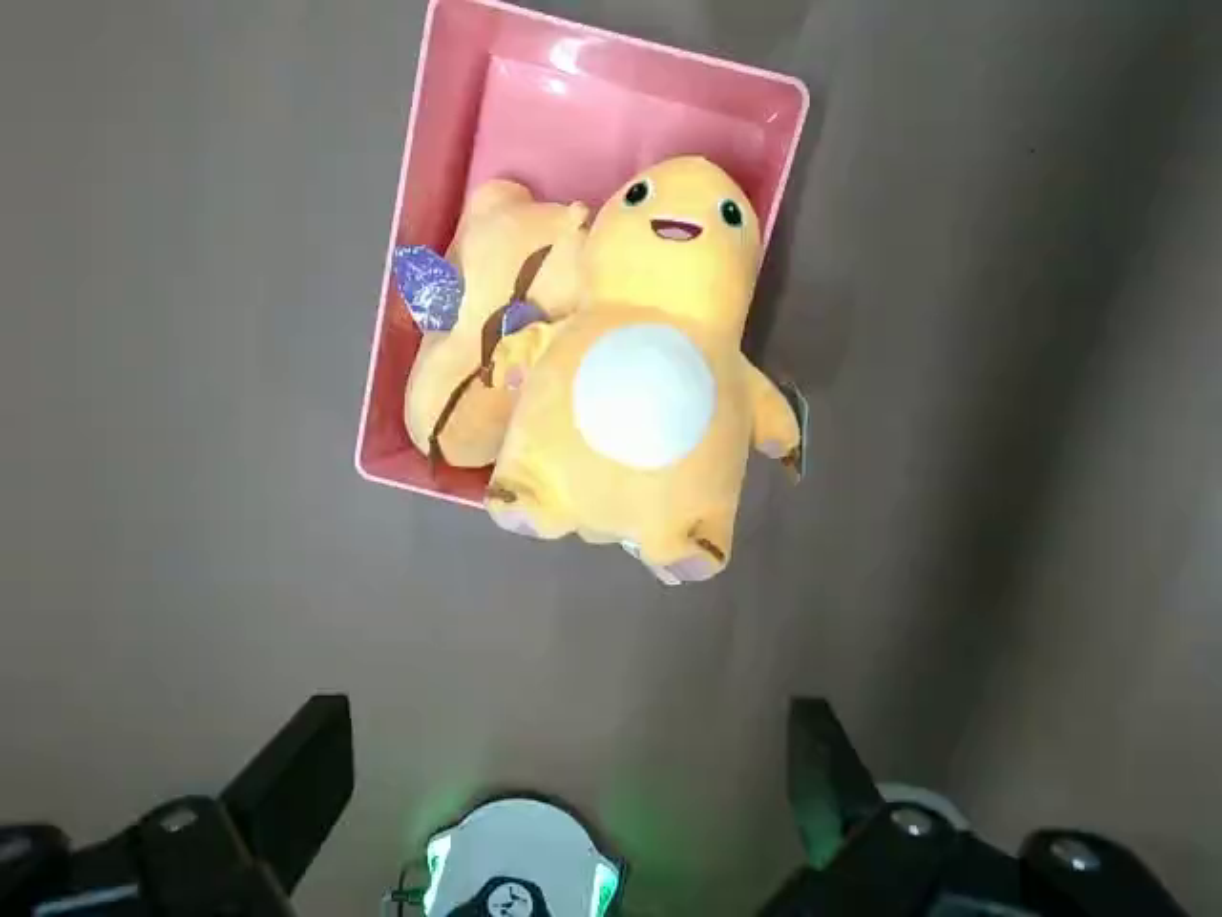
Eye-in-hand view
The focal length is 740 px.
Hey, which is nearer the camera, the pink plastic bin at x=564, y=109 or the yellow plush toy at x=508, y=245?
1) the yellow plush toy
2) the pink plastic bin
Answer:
1
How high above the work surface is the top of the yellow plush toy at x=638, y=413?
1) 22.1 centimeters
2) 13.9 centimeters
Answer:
1
